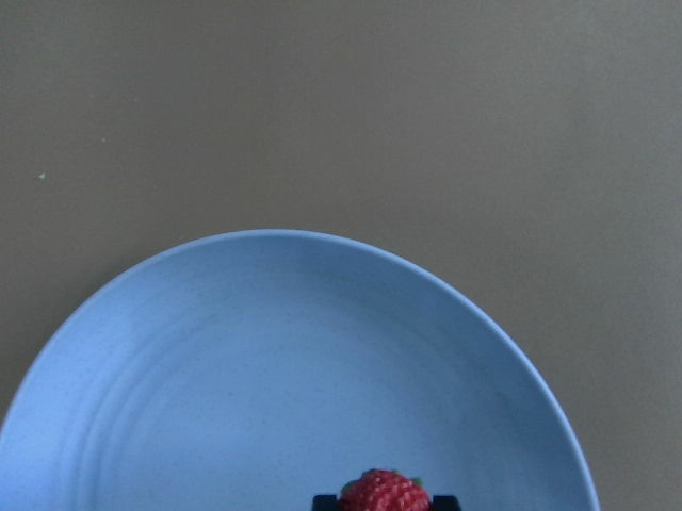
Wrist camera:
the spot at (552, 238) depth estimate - 8 inches
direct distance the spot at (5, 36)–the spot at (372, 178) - 8 inches
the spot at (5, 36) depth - 10 inches
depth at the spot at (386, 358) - 8 inches
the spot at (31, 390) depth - 8 inches
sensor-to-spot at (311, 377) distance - 8 inches
